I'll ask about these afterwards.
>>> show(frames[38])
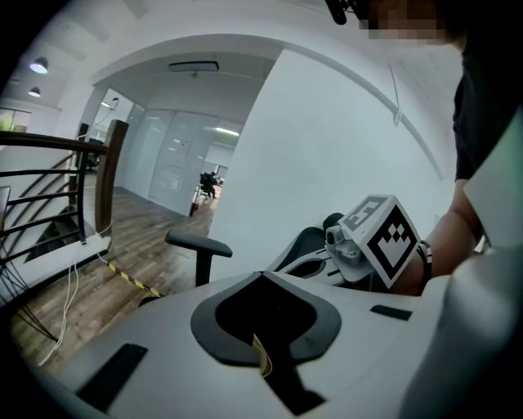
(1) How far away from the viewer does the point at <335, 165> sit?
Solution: 60.9 centimeters
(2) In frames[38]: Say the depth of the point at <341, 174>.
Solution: 61.7 centimeters
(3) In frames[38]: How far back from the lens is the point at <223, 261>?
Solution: 68.8 centimeters
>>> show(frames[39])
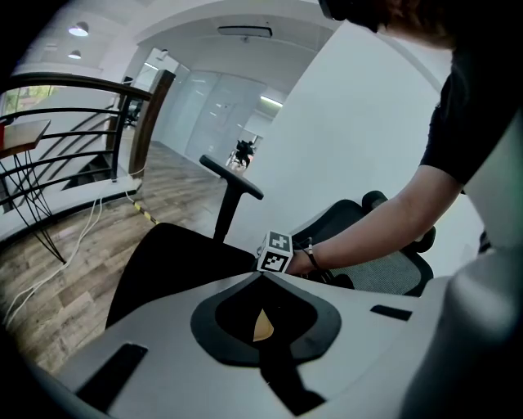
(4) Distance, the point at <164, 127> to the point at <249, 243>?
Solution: 427.1 centimeters
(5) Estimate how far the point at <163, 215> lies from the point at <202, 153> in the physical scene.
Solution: 226.2 centimeters
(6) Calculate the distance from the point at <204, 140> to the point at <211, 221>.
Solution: 230.3 centimeters
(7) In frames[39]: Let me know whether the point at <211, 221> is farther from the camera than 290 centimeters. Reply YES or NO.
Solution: NO
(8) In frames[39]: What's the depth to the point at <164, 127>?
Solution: 268.1 centimeters
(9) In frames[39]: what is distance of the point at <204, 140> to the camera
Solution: 260.7 centimeters
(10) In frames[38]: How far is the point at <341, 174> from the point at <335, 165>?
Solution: 6.5 centimeters
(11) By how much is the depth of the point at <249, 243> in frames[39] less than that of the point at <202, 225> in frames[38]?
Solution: 175.6 centimeters
